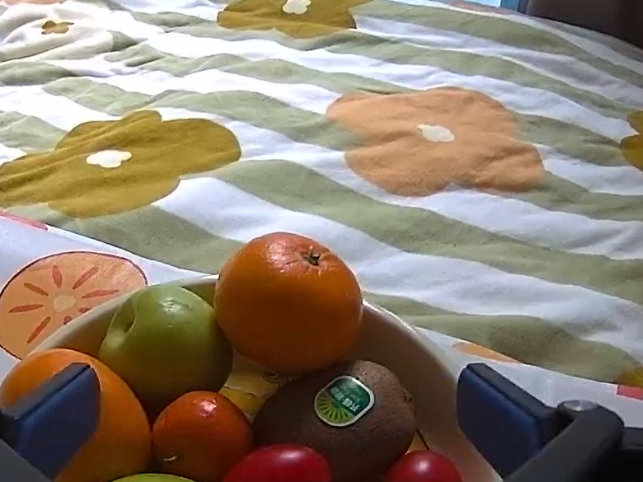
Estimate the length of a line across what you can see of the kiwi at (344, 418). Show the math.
Physical size ~ 5.1 cm
Opposite edges: (286, 385), (403, 453)
Size in pixels = sqrt((403 - 286)**2 + (453 - 385)**2) = 135 px
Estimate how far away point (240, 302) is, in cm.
23.2
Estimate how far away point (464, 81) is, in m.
0.878
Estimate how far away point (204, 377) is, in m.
0.227
